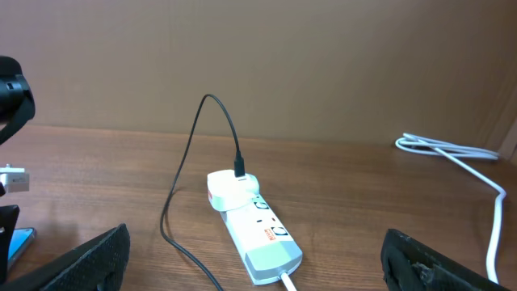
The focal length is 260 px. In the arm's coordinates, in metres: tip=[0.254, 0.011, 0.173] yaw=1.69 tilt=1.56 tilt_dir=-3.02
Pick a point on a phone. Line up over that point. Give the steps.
Phone: at (24, 234)
Spot straight below the gripper: below the image
Offset right in the image ≈ -0.279 m
Offset up in the image ≈ 0.169 m
Image right, in the arm's axes = (cos(yaw), sin(yaw)) = (cos(1.69), sin(1.69)) = (-0.119, 0.993)
Image up, in the arm's axes = (-sin(yaw), cos(yaw)) = (-0.993, -0.119)
Move = offset right · image right + offset up · image up = -0.279 · (-0.119, 0.993) + 0.169 · (-0.993, -0.119) = (-0.135, -0.297) m
Target = tip + move = (0.254, 0.011) + (-0.135, -0.297) = (0.119, -0.286) m
Length of the move = √((-0.135)² + (-0.297)²) = 0.326 m
Already lined up (within 0.02 m)? 0.326 ≥ 0.02, so no
